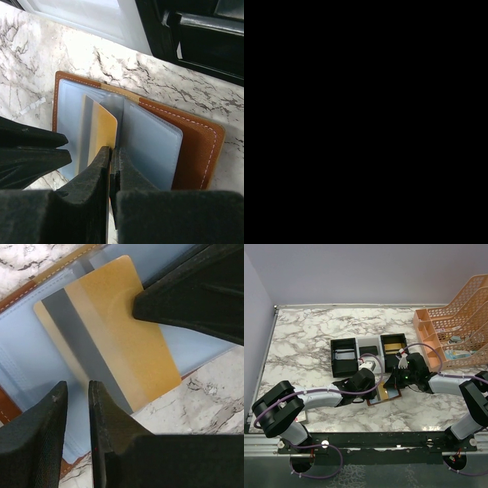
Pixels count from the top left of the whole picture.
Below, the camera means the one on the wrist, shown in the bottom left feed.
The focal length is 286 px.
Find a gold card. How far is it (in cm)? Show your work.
Location: (110, 331)
Endpoints: (79, 279), (147, 403)
Size in pixels = sqrt((147 - 79)**2 + (403 - 279)**2) = 141 px
Physical size ~ 8.1 cm
Depth = focal length * physical size / size in pixels = 286 * 8.1 / 141 = 16.4 cm
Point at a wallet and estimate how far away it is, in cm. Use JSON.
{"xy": [8, 348], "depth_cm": 14.3}
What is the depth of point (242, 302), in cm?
12.4
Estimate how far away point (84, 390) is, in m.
0.159
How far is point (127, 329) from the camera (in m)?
0.153
